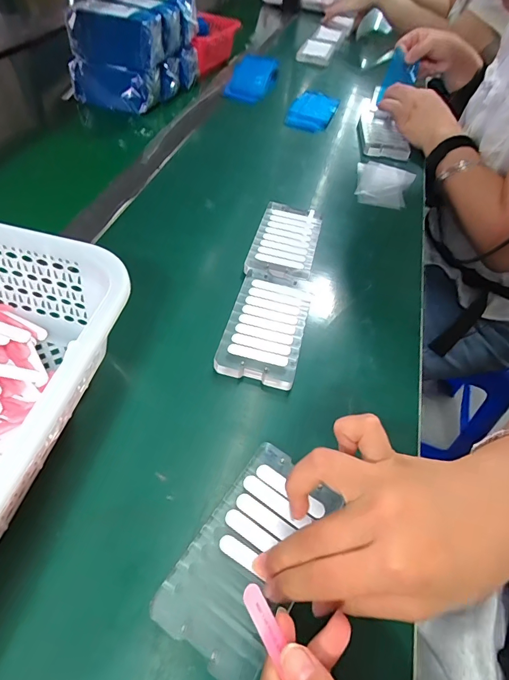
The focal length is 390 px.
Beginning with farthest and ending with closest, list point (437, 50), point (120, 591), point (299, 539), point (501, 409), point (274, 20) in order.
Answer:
point (274, 20), point (501, 409), point (437, 50), point (120, 591), point (299, 539)

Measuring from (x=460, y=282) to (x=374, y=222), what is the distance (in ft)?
0.88

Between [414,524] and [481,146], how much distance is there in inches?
20.87

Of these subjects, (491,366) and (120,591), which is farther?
(491,366)

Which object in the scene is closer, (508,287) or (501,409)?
(508,287)

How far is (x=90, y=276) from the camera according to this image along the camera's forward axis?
11.60 inches

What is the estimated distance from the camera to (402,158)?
1.855ft

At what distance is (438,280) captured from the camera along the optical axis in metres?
0.66

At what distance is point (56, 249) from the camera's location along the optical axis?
0.949 ft

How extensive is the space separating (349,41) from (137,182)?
747 millimetres

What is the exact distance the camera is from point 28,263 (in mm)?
303

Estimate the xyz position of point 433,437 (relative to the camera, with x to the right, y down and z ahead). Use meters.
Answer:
(0.502, 0.271, 1.085)

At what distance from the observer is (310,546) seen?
0.668 ft

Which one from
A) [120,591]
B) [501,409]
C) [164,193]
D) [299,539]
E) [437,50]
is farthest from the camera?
[501,409]

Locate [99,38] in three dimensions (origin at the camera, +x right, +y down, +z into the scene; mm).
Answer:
(-221, -427, 551)

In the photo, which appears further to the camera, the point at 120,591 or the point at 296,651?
the point at 120,591

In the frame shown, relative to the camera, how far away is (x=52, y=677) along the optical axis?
8.06 inches

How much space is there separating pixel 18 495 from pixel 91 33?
61.8 centimetres

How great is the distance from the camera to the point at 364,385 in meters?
0.33

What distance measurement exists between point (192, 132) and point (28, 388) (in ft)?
1.50

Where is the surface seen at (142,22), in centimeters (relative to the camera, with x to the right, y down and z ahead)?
(-15.0, -42.6, 52.2)

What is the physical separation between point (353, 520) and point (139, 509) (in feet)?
0.47

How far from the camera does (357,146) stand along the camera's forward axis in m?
0.57
